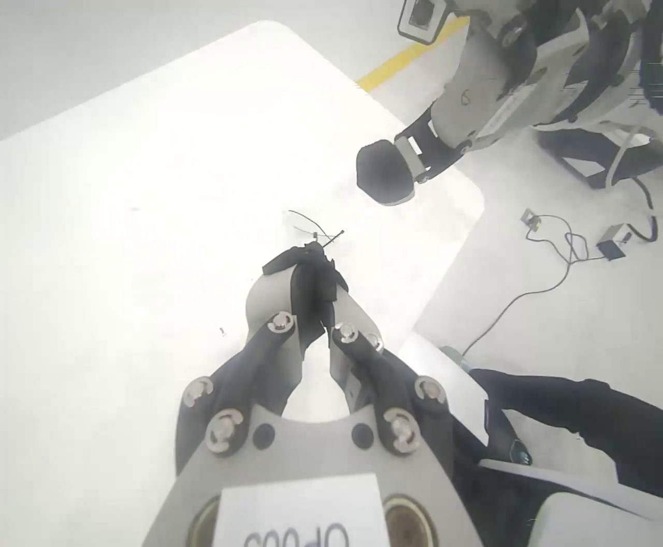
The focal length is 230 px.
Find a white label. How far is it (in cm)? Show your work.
Location: (330, 512)
Opposite edges: (219, 510), (382, 510)
Size in pixels = 382 - 219 = 163 px
Real size ≈ 3.4 cm
Depth = focal length * real size / size in pixels = 230 * 3.4 / 163 = 4.8 cm
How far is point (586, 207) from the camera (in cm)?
159.2
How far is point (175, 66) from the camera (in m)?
0.39
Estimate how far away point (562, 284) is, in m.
1.36
